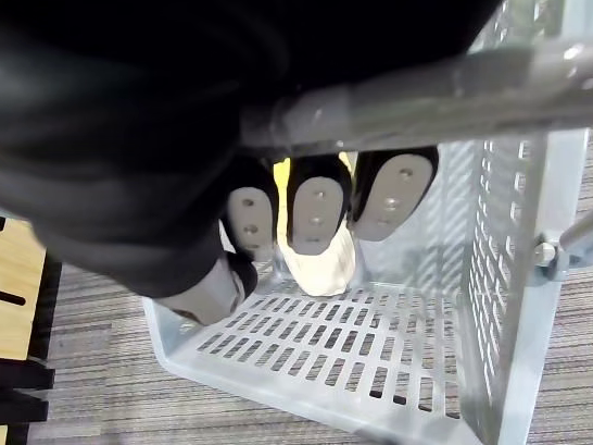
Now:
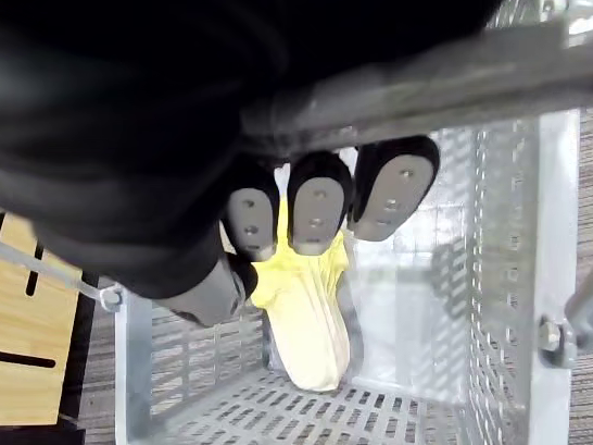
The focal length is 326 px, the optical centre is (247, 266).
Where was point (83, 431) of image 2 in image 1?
[52, 371]
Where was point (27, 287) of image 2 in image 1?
out of view
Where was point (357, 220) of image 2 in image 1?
on the gripper
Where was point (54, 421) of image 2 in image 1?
[24, 357]
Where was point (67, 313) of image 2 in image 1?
[38, 254]
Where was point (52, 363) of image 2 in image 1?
[22, 301]
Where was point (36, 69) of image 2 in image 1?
on the gripper
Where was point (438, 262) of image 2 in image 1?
hidden
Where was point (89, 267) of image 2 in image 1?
on the gripper
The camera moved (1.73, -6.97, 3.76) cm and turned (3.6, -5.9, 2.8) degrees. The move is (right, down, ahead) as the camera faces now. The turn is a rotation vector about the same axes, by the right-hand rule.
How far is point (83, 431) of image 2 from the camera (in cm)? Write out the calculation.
Same point in image 1: (52, 371)
Lens distortion: small
Without the rotation = (52, 371) rotated by (-3.6, 5.9, -2.8) degrees = (97, 396)
Disparity in y = 396 − 431 = -35 px
Pixels from centre = 396 − 266 = 130 px
Depth = (focal length × move down − pixels from centre × move ahead) / disparity = (326 × (-6.97) − 130 × 3.76) / (-35) = (-2272.22 − 488.8) / (-35) = -2761.02 / (-35) = 78.9 cm
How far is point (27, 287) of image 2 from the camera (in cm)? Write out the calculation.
Same point in image 1: out of view, so can't triangulate
Estimated depth ≈ 70.1 cm
